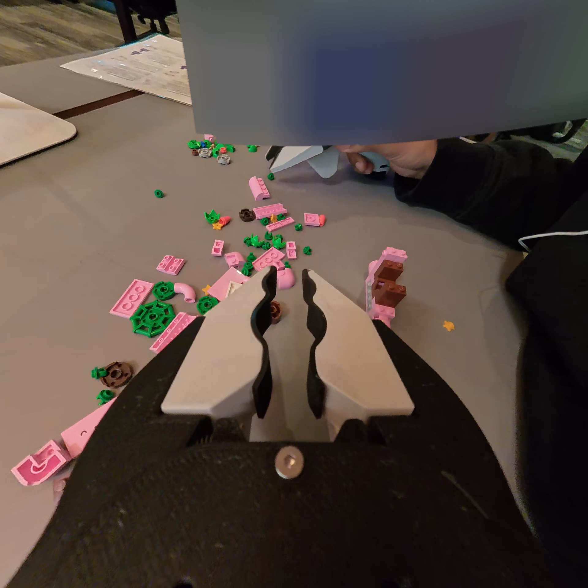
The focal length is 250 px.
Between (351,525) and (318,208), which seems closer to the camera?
(351,525)

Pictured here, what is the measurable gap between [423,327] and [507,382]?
0.241 feet

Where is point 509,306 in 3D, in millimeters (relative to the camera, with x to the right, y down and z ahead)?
(215, 12, 247)

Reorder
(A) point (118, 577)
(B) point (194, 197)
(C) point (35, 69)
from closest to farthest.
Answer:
(A) point (118, 577)
(B) point (194, 197)
(C) point (35, 69)

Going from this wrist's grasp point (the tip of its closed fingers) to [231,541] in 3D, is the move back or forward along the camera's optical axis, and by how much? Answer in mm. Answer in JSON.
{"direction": "back", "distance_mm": 112}

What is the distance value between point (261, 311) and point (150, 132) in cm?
35.6

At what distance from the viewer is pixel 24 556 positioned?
110mm

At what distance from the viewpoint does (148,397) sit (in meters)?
0.066

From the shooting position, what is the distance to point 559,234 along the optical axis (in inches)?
8.72

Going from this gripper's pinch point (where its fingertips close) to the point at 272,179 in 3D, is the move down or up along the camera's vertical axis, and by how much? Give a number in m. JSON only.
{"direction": "up", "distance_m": 0.127}

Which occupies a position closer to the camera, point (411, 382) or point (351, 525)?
point (351, 525)

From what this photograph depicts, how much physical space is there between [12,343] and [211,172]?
0.779 feet

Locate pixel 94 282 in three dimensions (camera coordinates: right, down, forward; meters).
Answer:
(-0.154, -0.009, 0.190)

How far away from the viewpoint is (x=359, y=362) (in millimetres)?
77

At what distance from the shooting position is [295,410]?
16.2 cm

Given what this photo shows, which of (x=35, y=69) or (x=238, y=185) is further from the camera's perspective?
(x=35, y=69)

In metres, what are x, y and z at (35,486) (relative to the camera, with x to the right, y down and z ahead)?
(-0.129, 0.096, 0.123)

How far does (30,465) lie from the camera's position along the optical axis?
0.121 meters

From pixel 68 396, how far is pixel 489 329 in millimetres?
323

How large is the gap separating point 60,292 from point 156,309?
0.234 ft

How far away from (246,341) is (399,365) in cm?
5.0

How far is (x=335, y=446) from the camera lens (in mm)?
53

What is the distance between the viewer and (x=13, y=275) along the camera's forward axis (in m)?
0.183

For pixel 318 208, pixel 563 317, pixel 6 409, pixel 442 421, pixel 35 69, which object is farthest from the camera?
pixel 35 69

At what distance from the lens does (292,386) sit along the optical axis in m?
0.170

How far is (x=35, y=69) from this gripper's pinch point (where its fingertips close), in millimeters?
545

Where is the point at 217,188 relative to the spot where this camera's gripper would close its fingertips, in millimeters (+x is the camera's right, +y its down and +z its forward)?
(-86, -105, 127)
